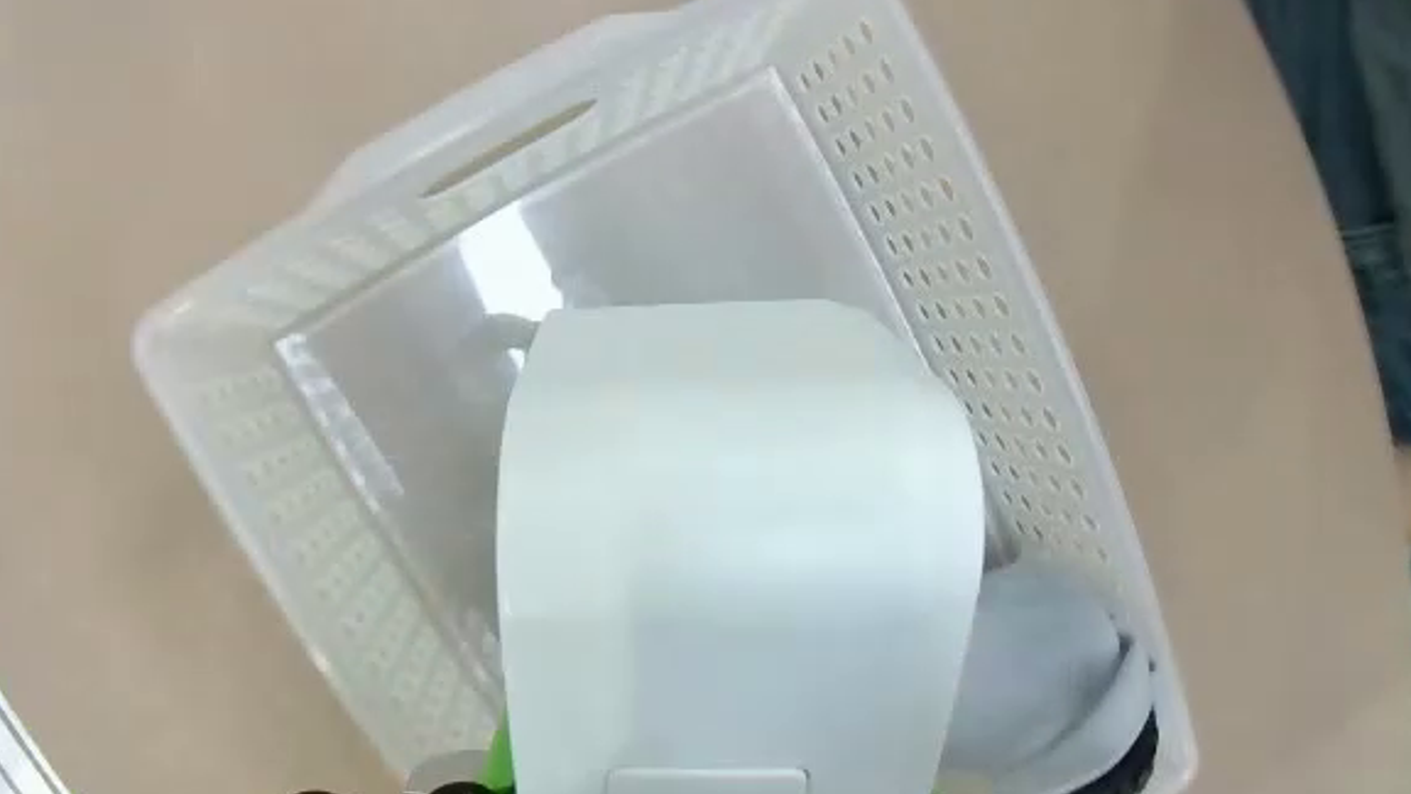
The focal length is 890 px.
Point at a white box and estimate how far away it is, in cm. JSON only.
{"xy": [738, 540], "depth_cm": 7.4}
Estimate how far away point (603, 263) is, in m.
0.28
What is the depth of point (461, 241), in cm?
27.5
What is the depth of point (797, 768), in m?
0.08
